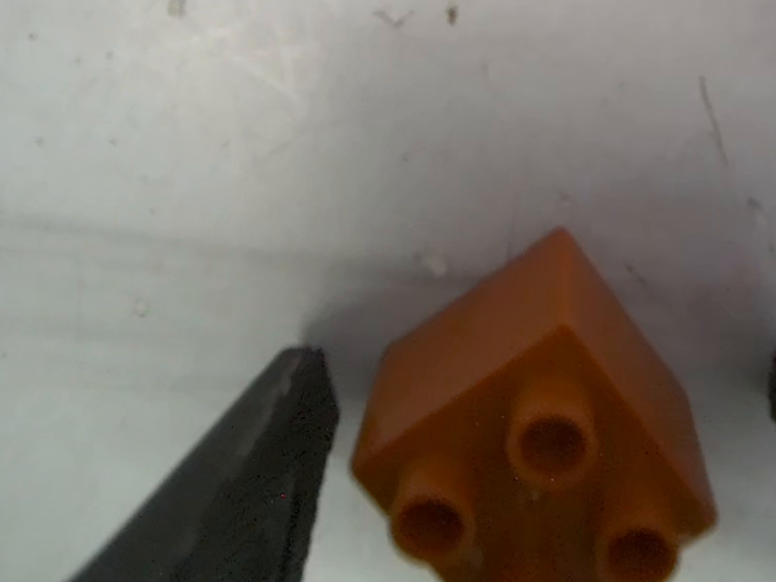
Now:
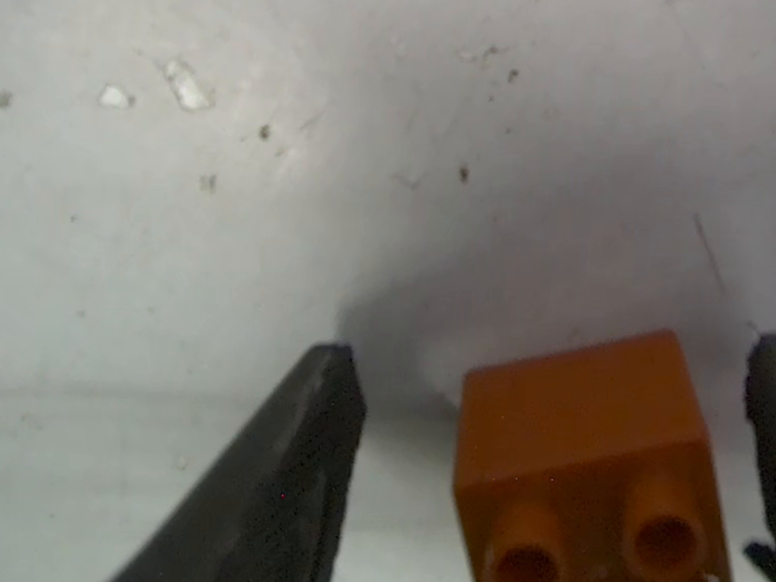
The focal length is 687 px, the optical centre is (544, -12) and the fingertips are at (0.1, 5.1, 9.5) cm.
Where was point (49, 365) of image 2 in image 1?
[4, 195]
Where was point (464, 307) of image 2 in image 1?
[445, 162]
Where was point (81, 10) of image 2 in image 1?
out of view
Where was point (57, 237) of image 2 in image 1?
[15, 56]
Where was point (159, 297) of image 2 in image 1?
[121, 129]
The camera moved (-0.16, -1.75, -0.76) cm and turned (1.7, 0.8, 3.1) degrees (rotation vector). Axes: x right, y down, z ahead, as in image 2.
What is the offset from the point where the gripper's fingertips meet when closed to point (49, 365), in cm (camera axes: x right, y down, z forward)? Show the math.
Match in image 1: (4, 195)
Lens distortion: small, but non-square pixels can throw off triangulation
Estimated depth ≈ 9.8 cm
Right of the camera ≈ -7.0 cm
Down from the camera ≈ 5.0 cm
Offset = (right, down, depth) - fingertips = (-7.0, 5.0, 9.8) - (0.1, 5.1, 9.5) = (-7.1, -0.1, 0.3) cm
Between the fingers? no
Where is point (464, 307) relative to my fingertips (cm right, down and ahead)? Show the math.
Match in image 1: (445, 162)
Lens distortion: small, but non-square pixels can throw off triangulation
Estimated depth ≈ 9.9 cm
Right of the camera ≈ -1.2 cm
Down from the camera ≈ 4.3 cm
Offset = (right, down, depth) - fingertips = (-1.2, 4.3, 9.9) - (0.1, 5.1, 9.5) = (-1.3, -0.8, 0.4) cm
Between the fingers? maybe
